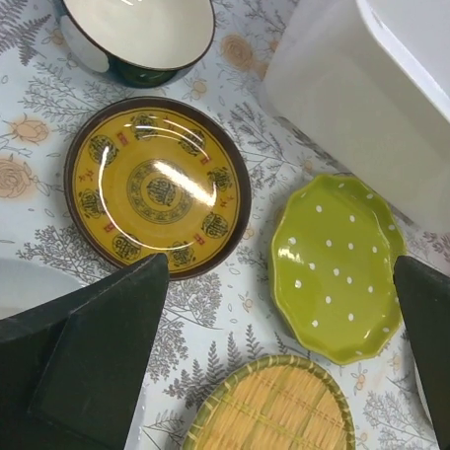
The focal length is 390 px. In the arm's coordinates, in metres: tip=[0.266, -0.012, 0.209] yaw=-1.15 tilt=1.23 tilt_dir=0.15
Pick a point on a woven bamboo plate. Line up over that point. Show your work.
Woven bamboo plate: pixel (282, 401)
Where the gripper would land: (135, 290)
Gap right in the image ≈ 0.135 m
Gap up in the image ≈ -0.091 m
Image right, in the arm's axes = (cos(yaw), sin(yaw)) = (cos(-1.15), sin(-1.15)) = (0.408, -0.913)
Image up, in the arm's axes = (-sin(yaw), cos(yaw)) = (0.913, 0.408)
Move = gap right × image right + gap up × image up = 0.135 × (0.408, -0.913) + (-0.091) × (0.913, 0.408) = (-0.028, -0.160) m
Goal = tip + move = (0.266, -0.012) + (-0.028, -0.160) = (0.238, -0.172) m
Distance to move = √((-0.028)² + (-0.160)²) = 0.162 m
Lined up before the move (within 0.02 m)? 0.162 ≥ 0.02, so no
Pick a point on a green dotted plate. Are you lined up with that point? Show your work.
Green dotted plate: pixel (337, 247)
Where the gripper would land: (135, 290)
Gap right in the image ≈ 0.204 m
Gap up in the image ≈ 0.054 m
Image right, in the arm's axes = (cos(yaw), sin(yaw)) = (cos(-1.15), sin(-1.15)) = (0.408, -0.913)
Image up, in the arm's axes = (-sin(yaw), cos(yaw)) = (0.913, 0.408)
Move = gap right × image right + gap up × image up = 0.204 × (0.408, -0.913) + 0.054 × (0.913, 0.408) = (0.133, -0.164) m
Goal = tip + move = (0.266, -0.012) + (0.133, -0.164) = (0.399, -0.176) m
Distance to move = √(0.133² + (-0.164)²) = 0.211 m
Lined up (within 0.02 m)? 0.211 ≥ 0.02, so no
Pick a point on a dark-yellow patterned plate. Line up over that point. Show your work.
Dark-yellow patterned plate: pixel (157, 181)
Where the gripper would land: (135, 290)
Gap right in the image ≈ 0.009 m
Gap up in the image ≈ 0.089 m
Image right, in the arm's axes = (cos(yaw), sin(yaw)) = (cos(-1.15), sin(-1.15)) = (0.408, -0.913)
Image up, in the arm's axes = (-sin(yaw), cos(yaw)) = (0.913, 0.408)
Move = gap right × image right + gap up × image up = 0.009 × (0.408, -0.913) + 0.089 × (0.913, 0.408) = (0.085, 0.028) m
Goal = tip + move = (0.266, -0.012) + (0.085, 0.028) = (0.351, 0.016) m
Distance to move = √(0.085² + 0.028²) = 0.089 m
Lined up before the move (within 0.02 m)? 0.089 ≥ 0.02, so no
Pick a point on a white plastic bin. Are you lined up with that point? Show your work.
White plastic bin: pixel (387, 70)
Where the gripper would land: (135, 290)
Gap right in the image ≈ 0.112 m
Gap up in the image ≈ 0.149 m
Image right, in the arm's axes = (cos(yaw), sin(yaw)) = (cos(-1.15), sin(-1.15)) = (0.408, -0.913)
Image up, in the arm's axes = (-sin(yaw), cos(yaw)) = (0.913, 0.408)
Move = gap right × image right + gap up × image up = 0.112 × (0.408, -0.913) + 0.149 × (0.913, 0.408) = (0.182, -0.041) m
Goal = tip + move = (0.266, -0.012) + (0.182, -0.041) = (0.448, -0.053) m
Distance to move = √(0.182² + (-0.041)²) = 0.187 m
Lined up (within 0.02 m)? 0.187 ≥ 0.02, so no
